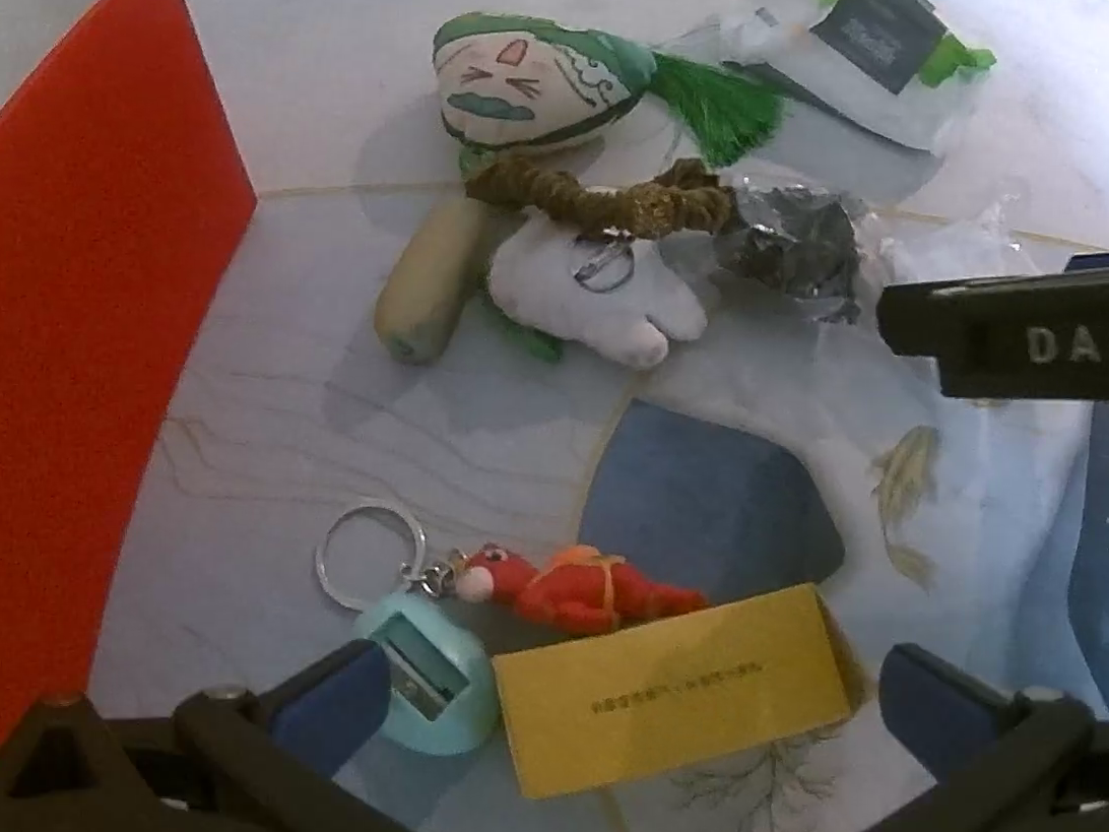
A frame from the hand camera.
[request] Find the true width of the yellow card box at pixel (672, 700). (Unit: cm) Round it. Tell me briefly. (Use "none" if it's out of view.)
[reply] 3 cm wide.
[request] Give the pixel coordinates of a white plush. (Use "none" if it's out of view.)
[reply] (596, 289)
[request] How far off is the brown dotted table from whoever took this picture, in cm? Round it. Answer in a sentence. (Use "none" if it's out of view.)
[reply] none
